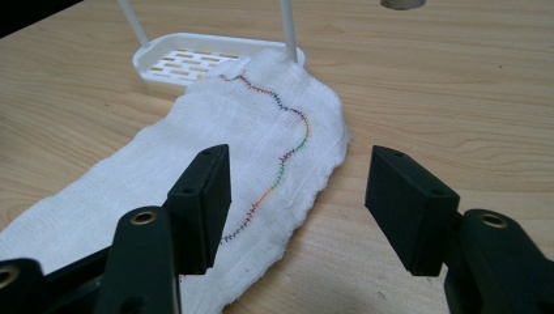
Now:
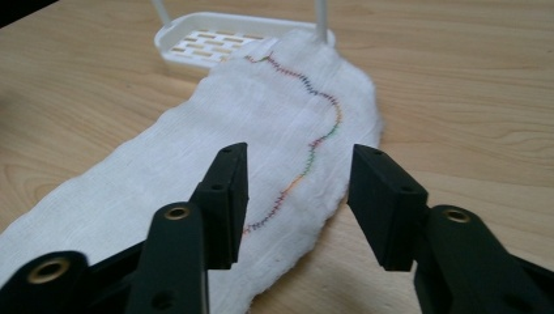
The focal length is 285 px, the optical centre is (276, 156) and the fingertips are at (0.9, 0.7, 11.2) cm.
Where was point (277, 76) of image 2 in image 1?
[249, 93]
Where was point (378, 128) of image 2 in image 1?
[344, 141]
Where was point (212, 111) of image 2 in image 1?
[187, 128]
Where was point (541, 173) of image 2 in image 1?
[492, 178]
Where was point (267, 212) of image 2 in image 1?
[239, 224]
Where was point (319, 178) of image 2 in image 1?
[288, 190]
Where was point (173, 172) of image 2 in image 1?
[149, 188]
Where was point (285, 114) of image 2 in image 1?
[257, 129]
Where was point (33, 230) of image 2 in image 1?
[4, 252]
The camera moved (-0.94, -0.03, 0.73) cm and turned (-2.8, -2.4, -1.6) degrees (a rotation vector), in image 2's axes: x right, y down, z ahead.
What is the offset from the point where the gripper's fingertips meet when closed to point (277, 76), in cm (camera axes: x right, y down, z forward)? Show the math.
Same point in image 1: (249, 93)
Lens distortion: small
Corrected for the turn = (249, 93) rotated by (2.8, 2.4, 1.6) degrees = (263, 78)
Disparity in x = 263 - 277 = -14 px
Pixels from centre = 263 - 276 = -13 px
Depth = (focal length × move right - pixels from centre × move ahead) / disparity = (285 × (-0.94) - (-13) × 0.73) / (-14) = (-267.9 - (-9.49)) / (-14) = -258.41 / (-14) = 18.5 cm
Right of the camera = (x - centre x) × depth / focal length = (277 - 276) × 18.5 / 285 = 0.1 cm
Down from the camera = (y - centre y) × depth / focal length = (76 - 156) × 18.5 / 285 = -5.2 cm
Offset = (right, down, depth) - fingertips = (0.1, -5.2, 18.5) - (0.9, 0.7, 11.2) = (-0.8, -5.9, 7.3) cm
Would the fingertips close on that exact spot? no
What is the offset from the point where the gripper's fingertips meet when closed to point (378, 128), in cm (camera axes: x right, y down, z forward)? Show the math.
Same point in image 1: (344, 141)
Lens distortion: small
Corrected for the turn = (344, 141) rotated by (2.8, 2.4, 1.6) degrees = (358, 129)
Disparity in x = 358 - 378 = -20 px
Pixels from centre = 358 - 276 = 82 px
Depth = (focal length × move right - pixels from centre × move ahead) / disparity = (285 × (-0.94) - 82 × 0.73) / (-20) = (-267.9 - 59.86) / (-20) = -327.76 / (-20) = 16.4 cm
Right of the camera = (x - centre x) × depth / focal length = (378 - 276) × 16.4 / 285 = 5.9 cm
Down from the camera = (y - centre y) × depth / focal length = (128 - 156) × 16.4 / 285 = -1.6 cm
Offset = (right, down, depth) - fingertips = (5.9, -1.6, 16.4) - (0.9, 0.7, 11.2) = (5.0, -2.3, 5.2) cm
Would the fingertips close on that exact spot? no
